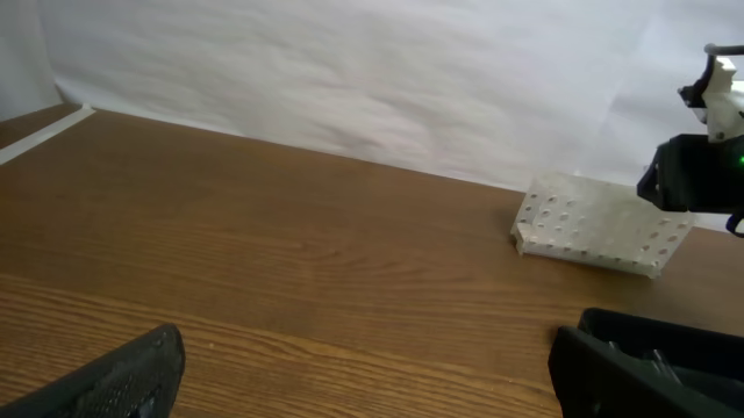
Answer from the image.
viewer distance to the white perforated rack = 17.8in
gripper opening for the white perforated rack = 4.1in
